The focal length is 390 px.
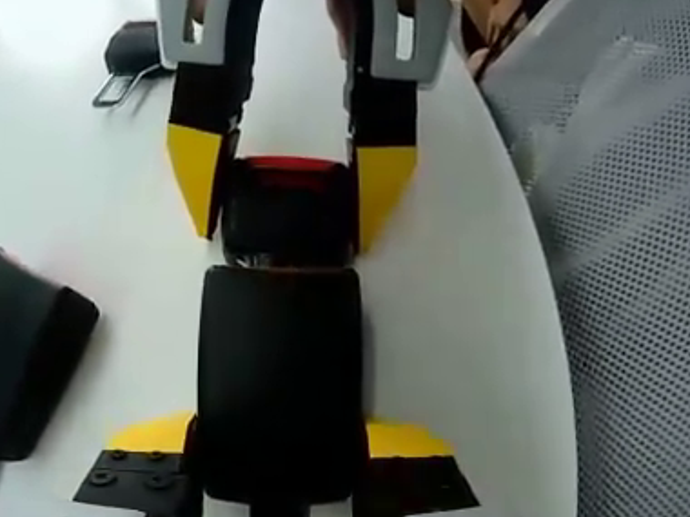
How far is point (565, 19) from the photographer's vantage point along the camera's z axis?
175 millimetres

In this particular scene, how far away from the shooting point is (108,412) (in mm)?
113

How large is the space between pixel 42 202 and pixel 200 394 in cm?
13.5

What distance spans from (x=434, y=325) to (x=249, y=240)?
8.2cm

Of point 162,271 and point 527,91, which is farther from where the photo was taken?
point 527,91

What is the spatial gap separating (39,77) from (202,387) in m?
0.255

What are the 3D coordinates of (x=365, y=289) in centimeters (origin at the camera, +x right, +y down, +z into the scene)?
(0.9, 1.3, 15.6)

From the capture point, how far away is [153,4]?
241mm

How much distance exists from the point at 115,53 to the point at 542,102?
273 mm

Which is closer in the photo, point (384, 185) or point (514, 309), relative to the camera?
point (384, 185)

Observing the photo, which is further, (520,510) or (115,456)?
(520,510)

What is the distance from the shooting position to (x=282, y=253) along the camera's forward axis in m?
0.139

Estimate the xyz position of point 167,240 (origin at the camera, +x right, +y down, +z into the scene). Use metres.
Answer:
(-0.074, -0.007, 0.150)

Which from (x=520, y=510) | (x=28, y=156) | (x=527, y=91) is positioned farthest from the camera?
(x=527, y=91)

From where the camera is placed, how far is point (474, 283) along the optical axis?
0.167 m

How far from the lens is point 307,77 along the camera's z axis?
213 mm

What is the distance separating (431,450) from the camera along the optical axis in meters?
0.089

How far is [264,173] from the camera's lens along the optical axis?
0.140 metres

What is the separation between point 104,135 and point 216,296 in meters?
0.135

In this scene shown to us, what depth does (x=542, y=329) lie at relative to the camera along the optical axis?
0.534 ft

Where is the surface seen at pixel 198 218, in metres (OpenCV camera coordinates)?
(-0.056, -0.015, 0.141)

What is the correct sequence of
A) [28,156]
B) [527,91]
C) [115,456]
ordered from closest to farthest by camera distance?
[115,456], [28,156], [527,91]

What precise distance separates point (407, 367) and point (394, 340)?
12 mm
